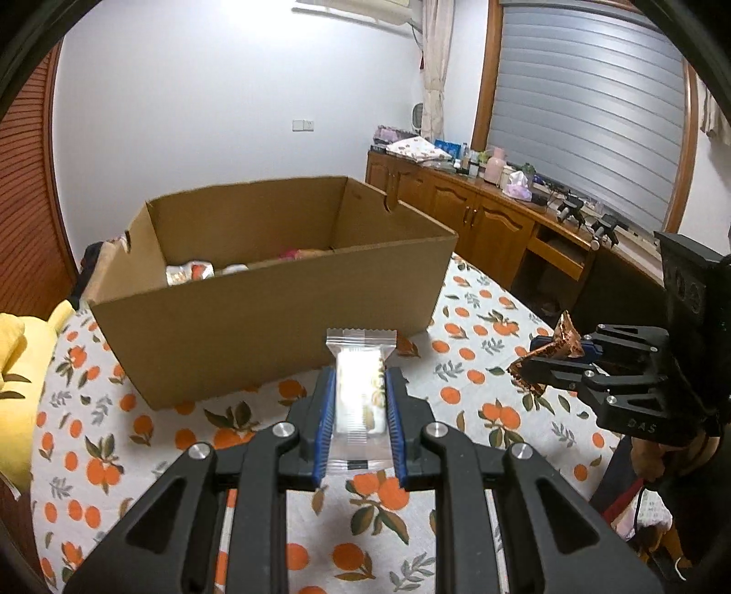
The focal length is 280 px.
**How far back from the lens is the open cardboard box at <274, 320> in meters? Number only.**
0.199

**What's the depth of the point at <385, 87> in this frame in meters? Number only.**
1.827

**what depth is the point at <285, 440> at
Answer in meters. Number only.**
0.073

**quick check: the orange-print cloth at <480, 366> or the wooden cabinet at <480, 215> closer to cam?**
orange-print cloth

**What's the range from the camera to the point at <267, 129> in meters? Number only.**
1.654

